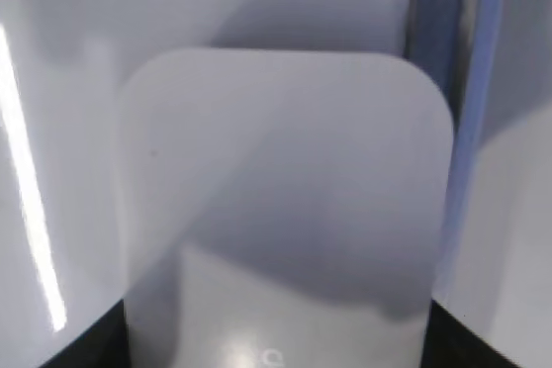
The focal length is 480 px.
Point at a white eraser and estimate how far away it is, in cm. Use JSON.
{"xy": [284, 197], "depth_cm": 9.0}
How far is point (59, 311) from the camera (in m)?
0.168
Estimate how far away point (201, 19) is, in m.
0.123
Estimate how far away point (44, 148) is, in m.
0.142
